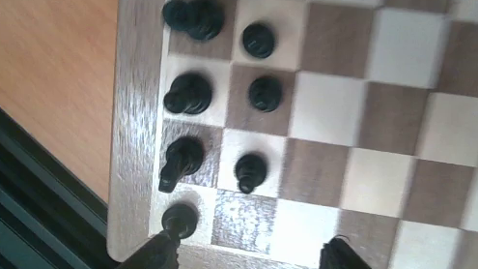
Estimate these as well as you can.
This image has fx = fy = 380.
Relative to my fingers, the board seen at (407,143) is on my right.
Right now, the black pawn seen at (251,167) is 7.9 centimetres from the gripper tips.
The board lies at roughly 16.9 centimetres from the camera.
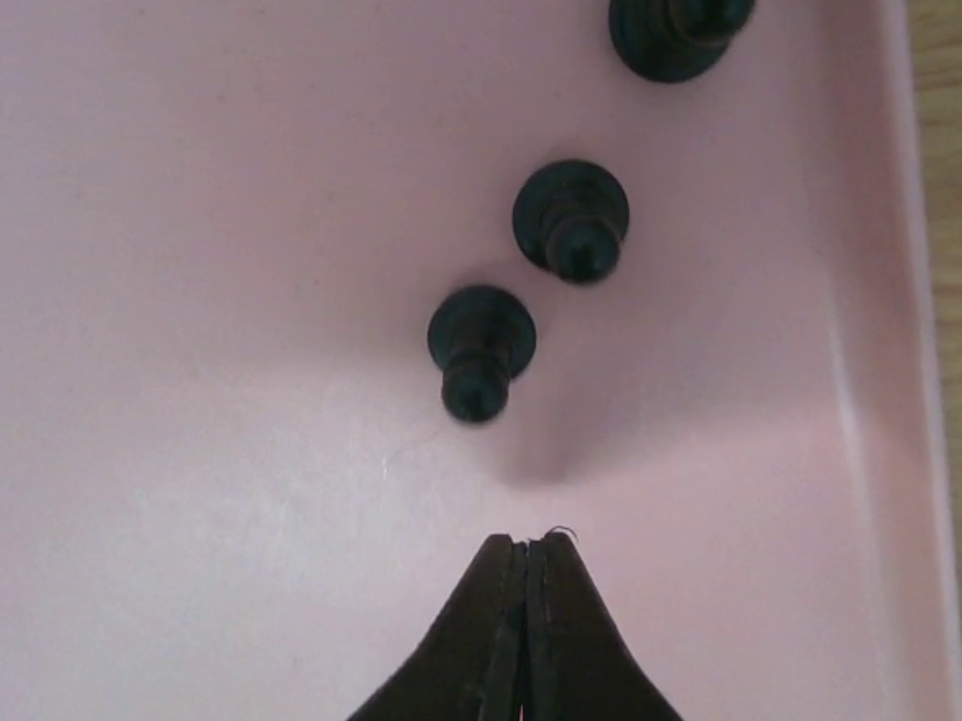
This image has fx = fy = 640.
Relative to my fingers, the pink tray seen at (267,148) is on my left.
Right now, the black pawn seen at (482,328) is 3.7 centimetres from the gripper tips.
The pink tray lies at roughly 8.6 centimetres from the camera.
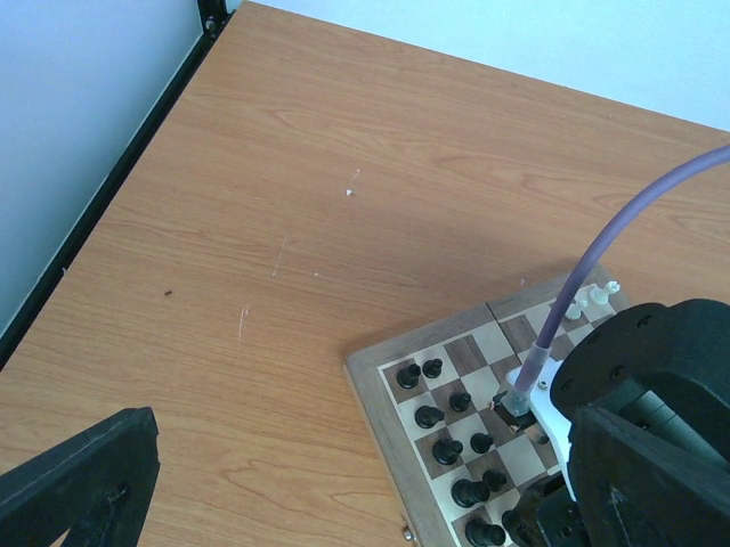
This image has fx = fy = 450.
Relative to my fingers, the black pawn seen at (483,529) is on my right.
Right now, the board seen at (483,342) is 31.7 centimetres from the gripper tips.
The black pawn seen at (483,529) lies at roughly 31.2 centimetres from the camera.
